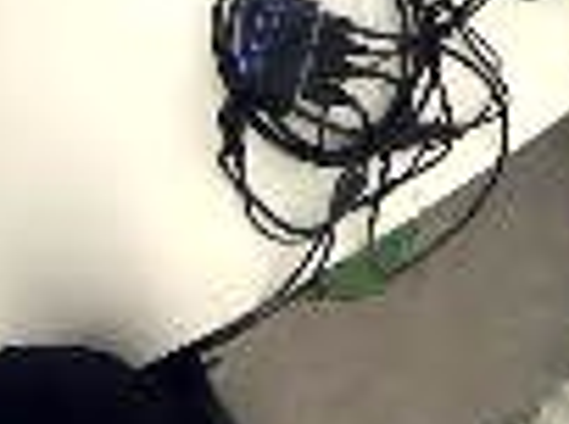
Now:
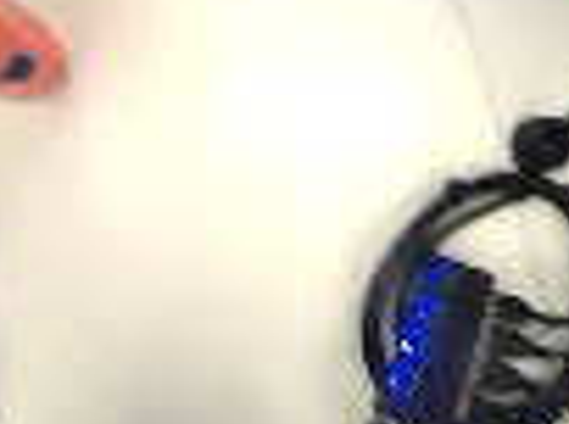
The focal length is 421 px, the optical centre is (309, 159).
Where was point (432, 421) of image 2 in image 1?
[281, 99]
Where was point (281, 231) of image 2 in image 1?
out of view
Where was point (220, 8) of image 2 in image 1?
out of view
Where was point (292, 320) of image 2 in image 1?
[157, 53]
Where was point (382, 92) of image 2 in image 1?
out of view
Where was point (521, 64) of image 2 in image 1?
out of view
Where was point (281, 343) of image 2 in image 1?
[149, 75]
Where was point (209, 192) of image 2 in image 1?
out of view
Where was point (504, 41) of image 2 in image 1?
out of view
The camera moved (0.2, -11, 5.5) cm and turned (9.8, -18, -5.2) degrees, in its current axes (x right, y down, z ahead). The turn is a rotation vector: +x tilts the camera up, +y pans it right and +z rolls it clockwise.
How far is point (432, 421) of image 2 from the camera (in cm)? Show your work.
Match in image 1: (281, 99)
Lens distortion: too large to triangulate
Depth by eye ≈ 16.6 cm
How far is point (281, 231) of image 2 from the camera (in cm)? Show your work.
Match in image 1: out of view, so can't triangulate
Depth by eye ≈ 21.5 cm
